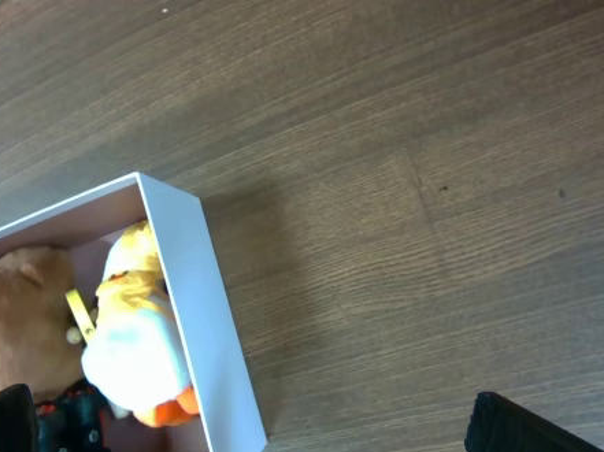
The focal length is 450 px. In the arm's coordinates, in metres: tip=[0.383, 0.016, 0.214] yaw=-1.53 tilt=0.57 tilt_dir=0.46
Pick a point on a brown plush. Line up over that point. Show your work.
Brown plush: at (15, 322)
Where the gripper would land: (342, 322)
Offset right in the image ≈ -0.200 m
Offset up in the image ≈ 0.000 m
Image right, in the arm's axes = (cos(yaw), sin(yaw)) = (cos(-1.53), sin(-1.53)) = (0.041, -0.999)
Image up, in the arm's axes = (-sin(yaw), cos(yaw)) = (0.999, 0.041)
Move = offset right × image right + offset up × image up = -0.200 × (0.041, -0.999) + 0.000 × (0.999, 0.041) = (-0.008, 0.200) m
Target = tip + move = (0.383, 0.016) + (-0.008, 0.200) = (0.375, 0.216) m
Length of the move = √((-0.008)² + 0.200²) = 0.200 m
Lined up before the move (within 0.02 m)? 0.200 ≥ 0.02, so no
